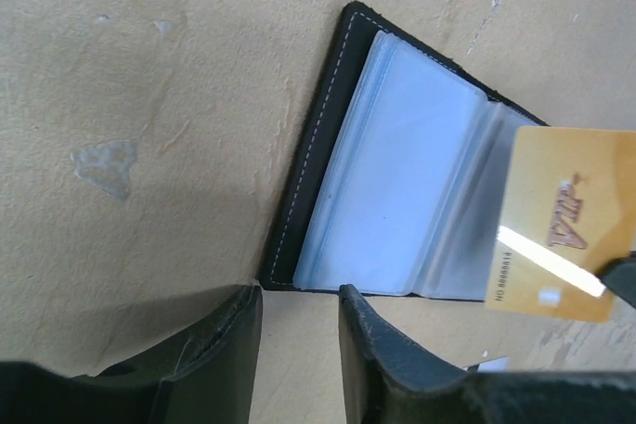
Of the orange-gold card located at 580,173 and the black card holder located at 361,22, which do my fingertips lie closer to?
the black card holder
